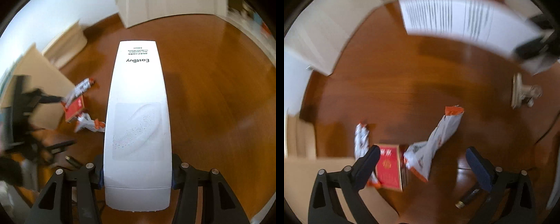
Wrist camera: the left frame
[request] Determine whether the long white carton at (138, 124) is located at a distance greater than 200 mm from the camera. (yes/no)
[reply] no
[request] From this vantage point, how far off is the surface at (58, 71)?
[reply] ~252 mm
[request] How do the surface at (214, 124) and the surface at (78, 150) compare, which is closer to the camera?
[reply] the surface at (214, 124)
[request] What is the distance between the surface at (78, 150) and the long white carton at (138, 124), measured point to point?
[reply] ~225 mm
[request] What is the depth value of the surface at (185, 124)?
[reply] ~185 mm
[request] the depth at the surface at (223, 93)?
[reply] ~180 mm
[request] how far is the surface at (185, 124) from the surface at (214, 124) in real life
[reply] ~64 mm
